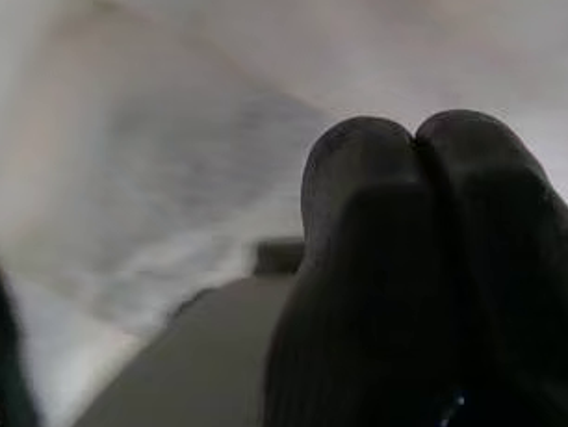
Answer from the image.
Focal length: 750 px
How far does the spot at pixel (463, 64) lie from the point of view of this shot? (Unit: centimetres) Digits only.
61
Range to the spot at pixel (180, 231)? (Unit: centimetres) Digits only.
66
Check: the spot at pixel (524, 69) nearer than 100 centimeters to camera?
Yes.
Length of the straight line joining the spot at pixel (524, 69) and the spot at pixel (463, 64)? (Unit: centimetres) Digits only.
5
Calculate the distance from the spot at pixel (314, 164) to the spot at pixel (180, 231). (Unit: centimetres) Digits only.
57
